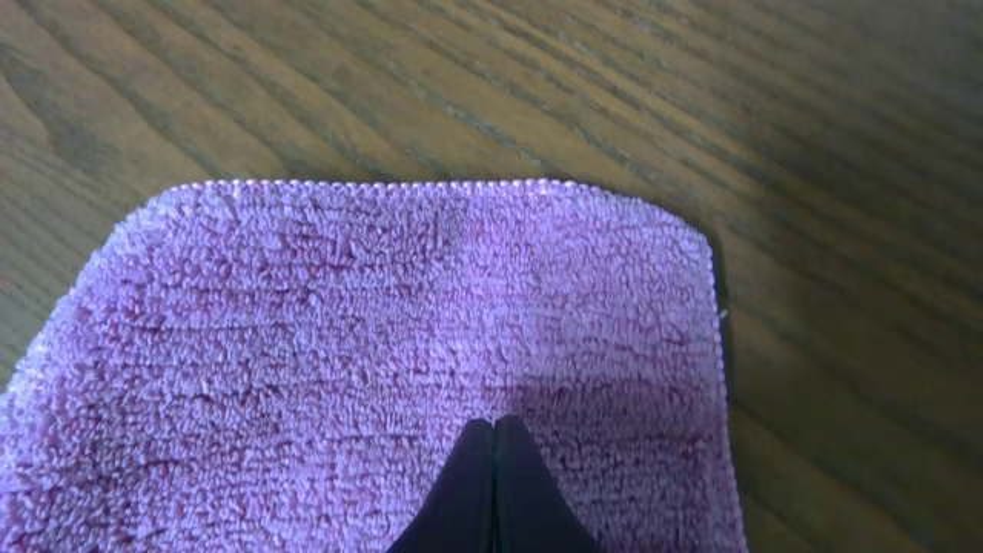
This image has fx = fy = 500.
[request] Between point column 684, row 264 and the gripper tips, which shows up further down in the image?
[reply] the gripper tips
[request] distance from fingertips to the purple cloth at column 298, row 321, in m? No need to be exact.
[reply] about 0.05 m
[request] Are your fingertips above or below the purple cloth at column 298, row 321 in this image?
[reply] below
